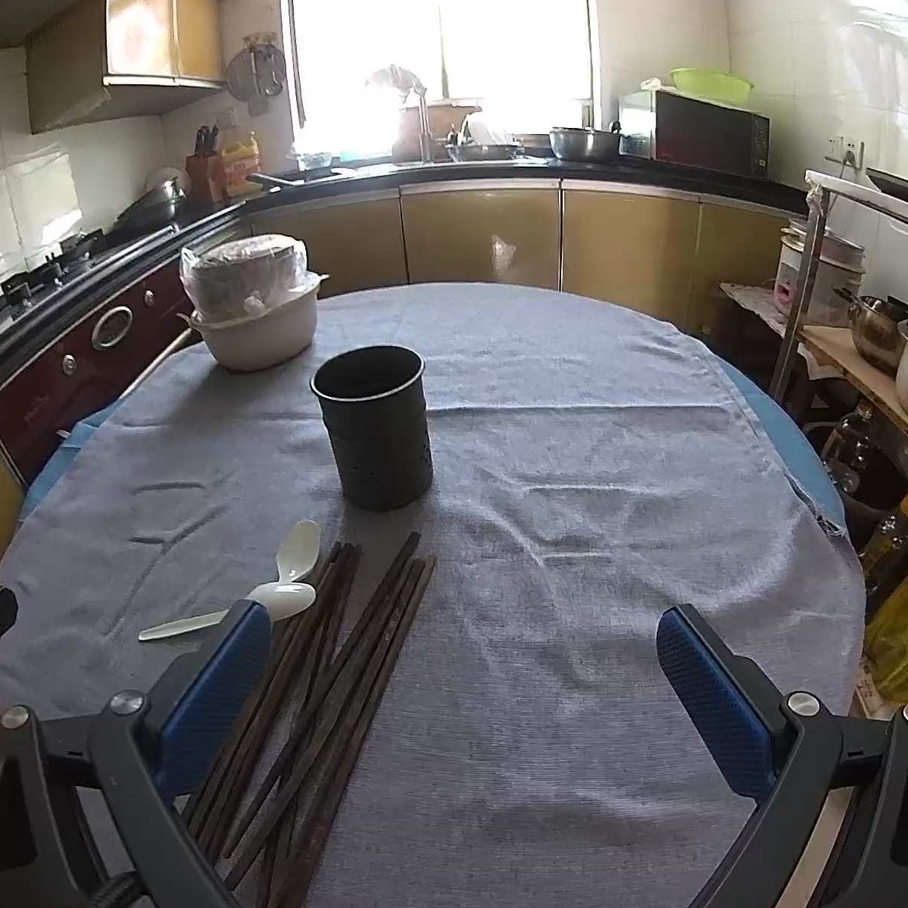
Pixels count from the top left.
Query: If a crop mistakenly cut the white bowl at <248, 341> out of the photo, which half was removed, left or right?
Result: Left
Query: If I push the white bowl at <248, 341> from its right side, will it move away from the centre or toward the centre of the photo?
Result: Away from the centre
